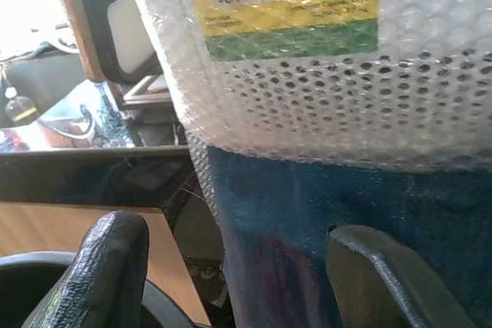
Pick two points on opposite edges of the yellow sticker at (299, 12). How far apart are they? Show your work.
Real size ≈ 8.0 cm
Edges: (198, 12), (377, 12)
Size in pixels = 377 - 198 = 179 px
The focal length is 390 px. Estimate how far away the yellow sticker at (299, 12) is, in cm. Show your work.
Depth = focal length * real size / size in pixels = 390 * 8.0 / 179 = 17.4 cm
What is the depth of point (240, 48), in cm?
19.0
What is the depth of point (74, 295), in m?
0.065
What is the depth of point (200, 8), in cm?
18.4
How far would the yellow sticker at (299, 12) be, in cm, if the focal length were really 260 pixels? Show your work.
Depth = focal length * real size / size in pixels = 260 * 8.0 / 179 = 11.6 cm
